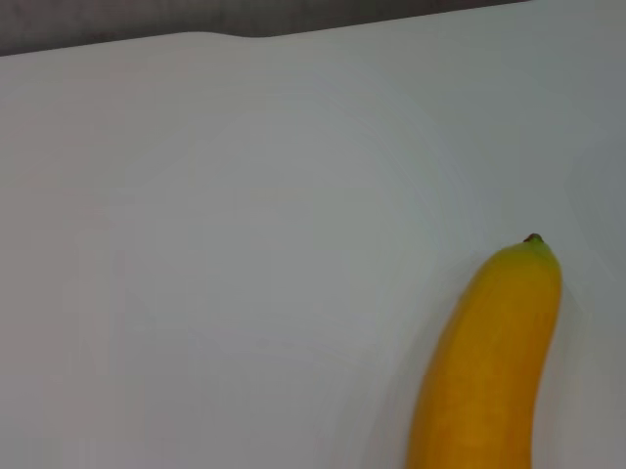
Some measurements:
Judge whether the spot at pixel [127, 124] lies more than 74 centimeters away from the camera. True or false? false
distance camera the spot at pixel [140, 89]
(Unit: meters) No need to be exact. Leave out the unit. 0.36
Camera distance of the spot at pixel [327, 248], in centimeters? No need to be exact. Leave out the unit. 30
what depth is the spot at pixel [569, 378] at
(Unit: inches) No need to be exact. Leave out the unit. 10
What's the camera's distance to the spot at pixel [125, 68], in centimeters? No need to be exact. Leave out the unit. 37
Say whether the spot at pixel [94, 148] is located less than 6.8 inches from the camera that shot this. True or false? false
